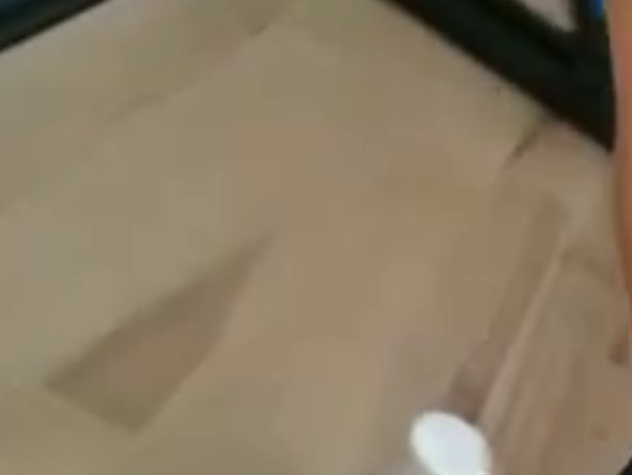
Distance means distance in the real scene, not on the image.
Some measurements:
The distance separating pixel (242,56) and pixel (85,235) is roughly 154 millimetres.
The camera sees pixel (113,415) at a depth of 339 millimetres.
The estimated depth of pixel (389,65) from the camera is 562 millimetres.
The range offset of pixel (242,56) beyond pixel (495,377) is 91 millimetres.
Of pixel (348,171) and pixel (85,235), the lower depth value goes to pixel (85,235).
